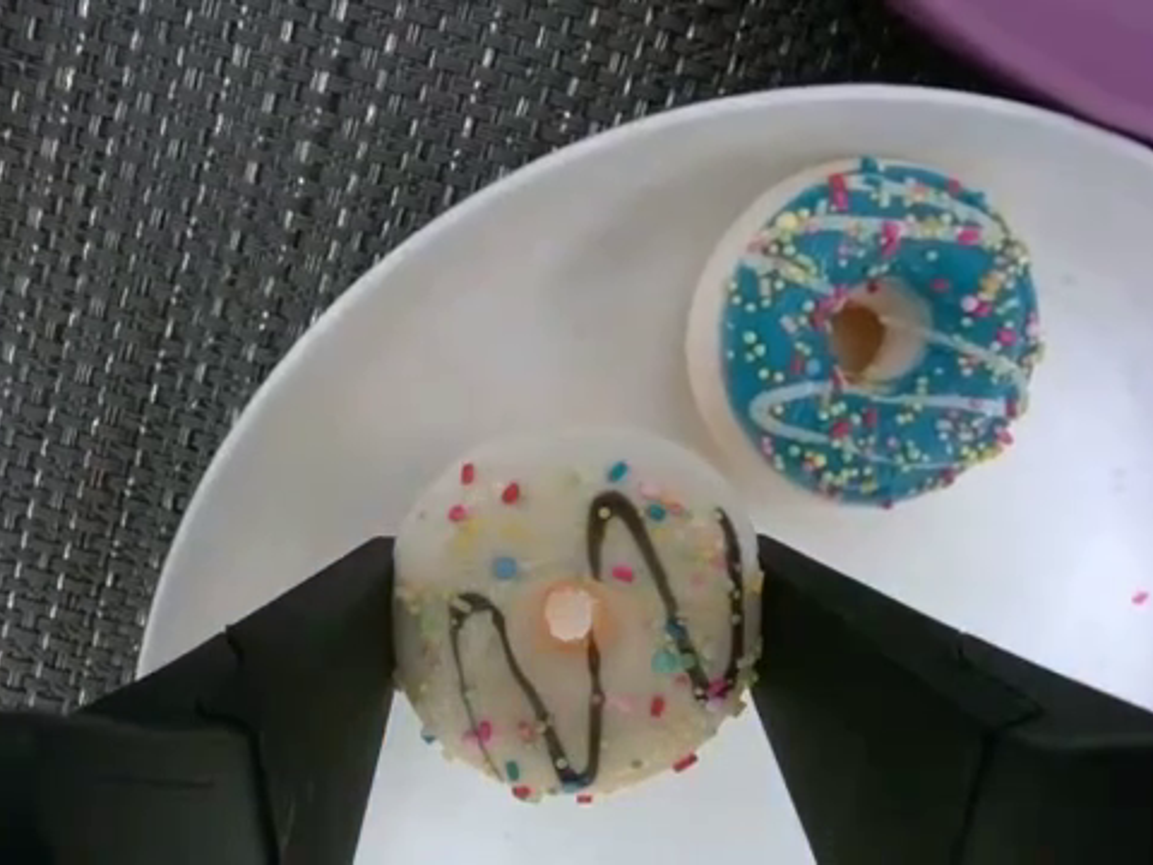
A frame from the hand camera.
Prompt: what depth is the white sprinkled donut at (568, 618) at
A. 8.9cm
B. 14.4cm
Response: A

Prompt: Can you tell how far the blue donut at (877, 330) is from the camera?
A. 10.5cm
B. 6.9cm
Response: A

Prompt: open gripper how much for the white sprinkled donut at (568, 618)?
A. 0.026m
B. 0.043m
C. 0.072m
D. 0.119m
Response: B

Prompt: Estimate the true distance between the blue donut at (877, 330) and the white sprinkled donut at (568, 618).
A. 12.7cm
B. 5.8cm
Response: B

